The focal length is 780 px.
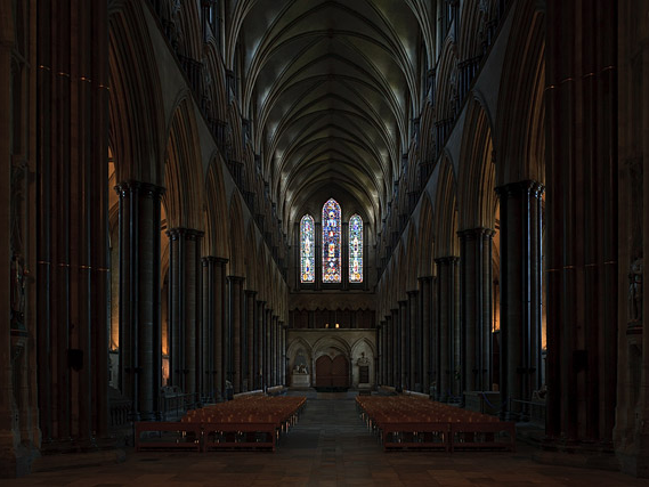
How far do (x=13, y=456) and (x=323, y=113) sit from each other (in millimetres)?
42765

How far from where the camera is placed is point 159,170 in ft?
67.1

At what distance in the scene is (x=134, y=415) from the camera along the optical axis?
19229 mm

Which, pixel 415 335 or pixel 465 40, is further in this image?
pixel 415 335

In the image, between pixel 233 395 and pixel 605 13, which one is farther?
pixel 233 395

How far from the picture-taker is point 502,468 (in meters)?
12.2

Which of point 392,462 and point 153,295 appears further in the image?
point 153,295

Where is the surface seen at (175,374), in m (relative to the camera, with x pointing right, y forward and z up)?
(-4.80, 25.12, -4.21)

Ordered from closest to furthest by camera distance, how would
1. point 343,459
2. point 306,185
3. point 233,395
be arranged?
point 343,459 → point 233,395 → point 306,185

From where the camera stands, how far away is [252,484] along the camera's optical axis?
10.4 meters

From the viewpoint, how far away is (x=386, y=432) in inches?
579

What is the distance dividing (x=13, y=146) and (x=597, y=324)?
972 cm

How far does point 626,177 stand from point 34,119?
9350mm

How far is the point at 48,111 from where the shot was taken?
13.3 metres

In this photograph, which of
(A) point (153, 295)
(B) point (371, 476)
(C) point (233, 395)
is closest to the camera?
(B) point (371, 476)

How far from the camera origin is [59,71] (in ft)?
43.8

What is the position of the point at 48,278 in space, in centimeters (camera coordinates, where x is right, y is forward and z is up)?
(-453, 1285, -58)

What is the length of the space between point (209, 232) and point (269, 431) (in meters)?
16.6

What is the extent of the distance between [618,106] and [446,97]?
1789cm

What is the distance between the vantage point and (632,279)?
11.8m

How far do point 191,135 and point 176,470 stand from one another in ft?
47.9

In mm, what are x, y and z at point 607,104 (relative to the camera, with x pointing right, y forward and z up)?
(4765, 13154, 2344)

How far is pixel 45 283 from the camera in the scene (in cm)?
1276
